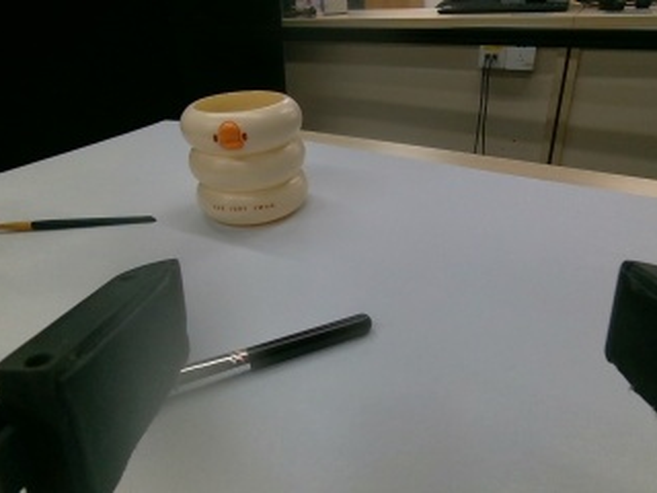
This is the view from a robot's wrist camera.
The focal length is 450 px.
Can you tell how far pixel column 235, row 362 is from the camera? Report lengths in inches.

9.6

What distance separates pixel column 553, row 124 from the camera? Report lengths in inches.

55.1

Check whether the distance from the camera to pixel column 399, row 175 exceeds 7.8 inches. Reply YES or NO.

YES

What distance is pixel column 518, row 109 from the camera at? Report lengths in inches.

56.3

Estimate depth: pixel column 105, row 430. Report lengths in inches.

2.6

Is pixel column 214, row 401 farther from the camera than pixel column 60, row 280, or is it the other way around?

pixel column 60, row 280

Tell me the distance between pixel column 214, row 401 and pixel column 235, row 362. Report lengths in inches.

0.9

